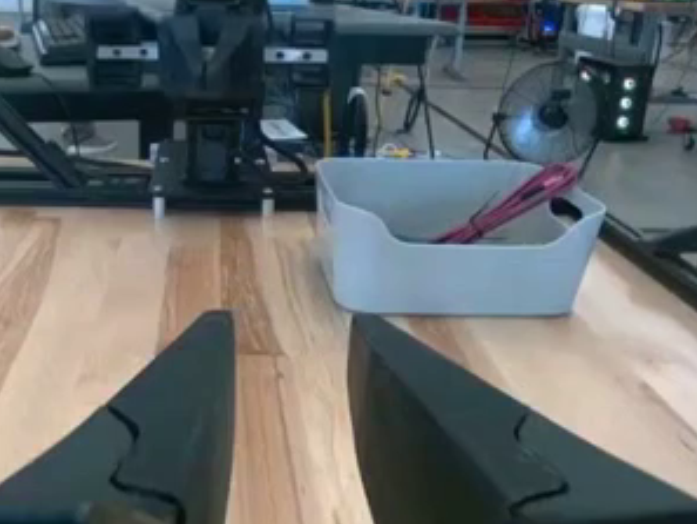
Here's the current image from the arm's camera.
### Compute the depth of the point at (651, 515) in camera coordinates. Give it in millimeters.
roughly 49mm

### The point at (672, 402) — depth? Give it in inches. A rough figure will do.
roughly 19in

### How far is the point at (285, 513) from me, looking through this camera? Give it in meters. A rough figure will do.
roughly 0.36m

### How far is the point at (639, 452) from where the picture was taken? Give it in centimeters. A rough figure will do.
roughly 44cm

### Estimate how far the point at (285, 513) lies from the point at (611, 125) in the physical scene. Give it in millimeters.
roughly 4714mm

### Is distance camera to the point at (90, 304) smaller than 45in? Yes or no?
yes

